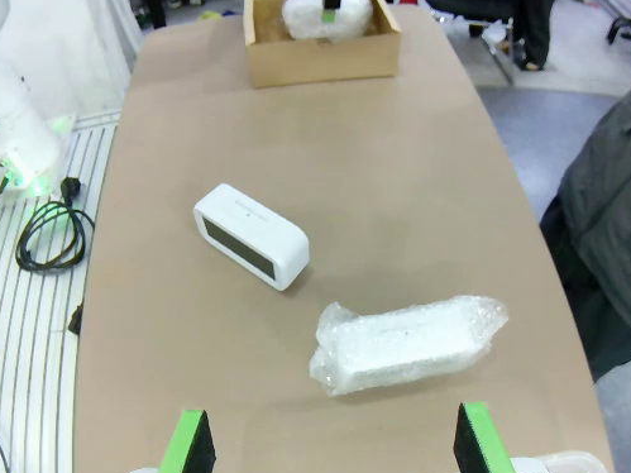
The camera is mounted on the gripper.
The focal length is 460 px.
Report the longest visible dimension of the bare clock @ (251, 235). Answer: About 14.0 cm.
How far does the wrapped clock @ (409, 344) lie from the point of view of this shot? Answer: About 41.8 cm.
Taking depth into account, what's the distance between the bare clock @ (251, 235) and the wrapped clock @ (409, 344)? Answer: About 19.9 cm.
